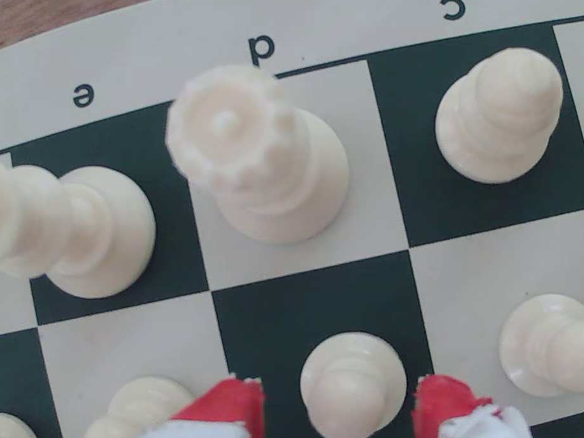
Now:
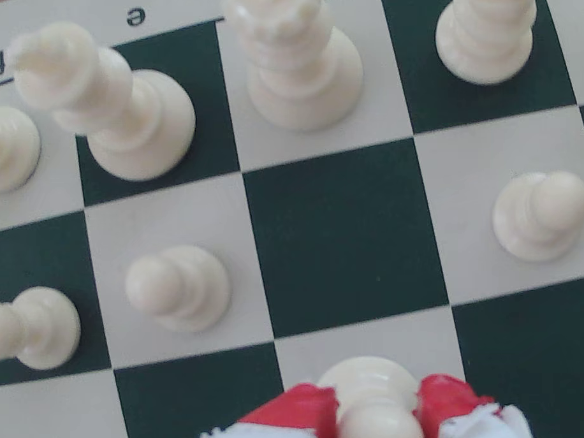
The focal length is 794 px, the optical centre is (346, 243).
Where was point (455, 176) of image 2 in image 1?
[457, 296]
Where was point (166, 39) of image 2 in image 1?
[118, 124]
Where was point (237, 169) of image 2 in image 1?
[205, 288]
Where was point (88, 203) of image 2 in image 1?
[41, 321]
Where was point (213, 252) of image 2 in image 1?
[182, 384]
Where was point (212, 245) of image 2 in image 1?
[180, 375]
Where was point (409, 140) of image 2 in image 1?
[404, 253]
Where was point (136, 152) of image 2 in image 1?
[89, 274]
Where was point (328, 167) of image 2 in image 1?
[309, 285]
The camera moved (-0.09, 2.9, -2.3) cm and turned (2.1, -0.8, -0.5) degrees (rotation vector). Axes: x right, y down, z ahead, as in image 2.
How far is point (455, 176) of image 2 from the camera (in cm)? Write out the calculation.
In image 1: (457, 296)
Lens distortion: small
Without the rotation = (457, 296) rotated by (-2.1, 0.8, 0.5) degrees = (468, 326)
Disparity in y = 326 - 176 = 150 px
Pixels from centre = 326 - 243 = 83 px
Depth = (focal length * move down - pixels from centre * move ahead) / disparity = (794 * 2.9 - 83 * (-2.3)) / 150 = (2302.6 - (-190.9)) / 150 = 2493.5 / 150 = 16.6 cm
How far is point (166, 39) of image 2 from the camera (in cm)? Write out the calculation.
In image 1: (118, 124)
Lens distortion: too large to triangulate
Estimated depth ≈ 17.2 cm
